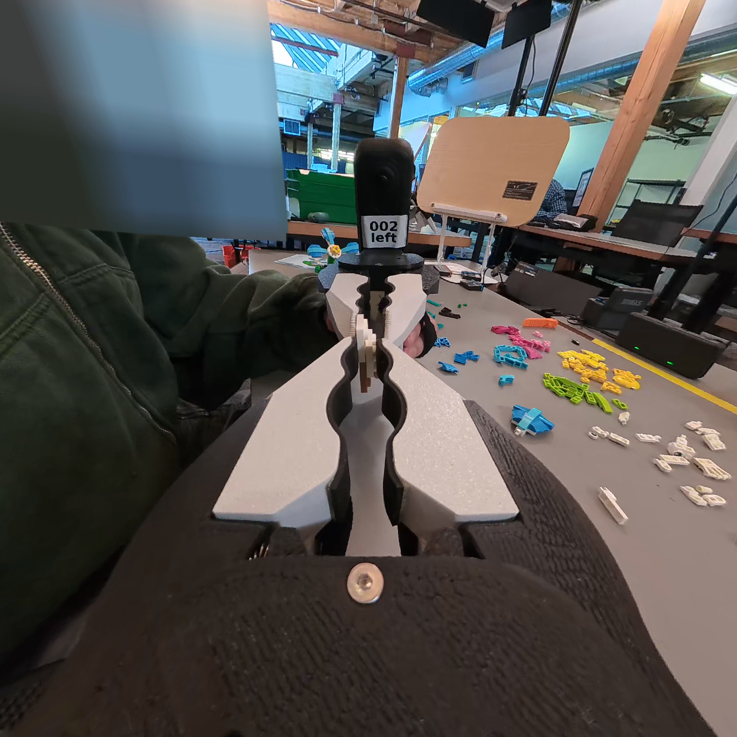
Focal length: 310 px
Q1. How far back from the lens is the wooden stand located at 494,171? Reply in plain English.
A1. From the viewpoint of this photo, the wooden stand located at 494,171 is 775 mm away.

Q2. Depth to the grey table located at 564,459, please. Reply in plain English.
A2. Relative to the camera, the grey table located at 564,459 sits at a depth of 286 mm.

Q3. The small blue model located at 532,422: more than 200 mm from the lens or not? Answer yes or no.
A3. yes

Q4. Judging from the image, how far is the spot at pixel 607,283 from the small blue model located at 532,422? Reply in plain English.
A4. The spot at pixel 607,283 and the small blue model located at 532,422 are 2510 mm apart.

Q5. Give me the direct distance from the grey table located at 564,459 to the wooden stand located at 494,171. Reply in plain English.
A5. From the grey table located at 564,459 to the wooden stand located at 494,171 it is 768 mm.

